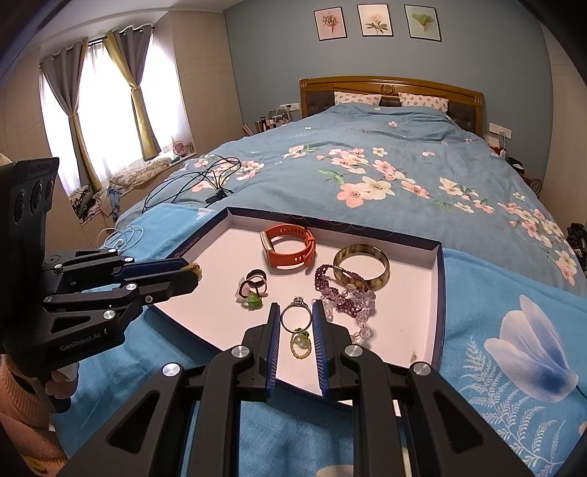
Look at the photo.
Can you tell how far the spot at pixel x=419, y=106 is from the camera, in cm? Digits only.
129.9
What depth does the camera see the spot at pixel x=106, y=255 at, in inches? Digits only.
5.3
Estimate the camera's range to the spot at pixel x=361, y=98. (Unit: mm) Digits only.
1548
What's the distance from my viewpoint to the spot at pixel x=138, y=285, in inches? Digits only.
4.7
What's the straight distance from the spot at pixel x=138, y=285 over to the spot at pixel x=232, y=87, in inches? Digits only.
119.1
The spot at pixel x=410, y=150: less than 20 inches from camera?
nope
